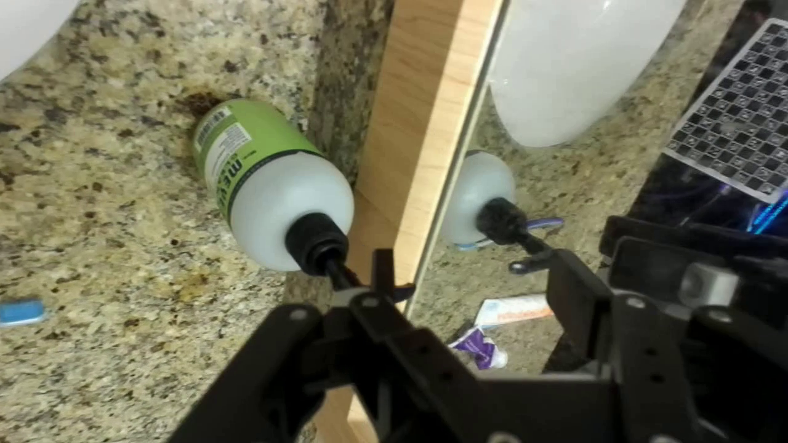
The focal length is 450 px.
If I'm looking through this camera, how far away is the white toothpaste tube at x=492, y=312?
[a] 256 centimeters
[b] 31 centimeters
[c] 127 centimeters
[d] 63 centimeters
[d]
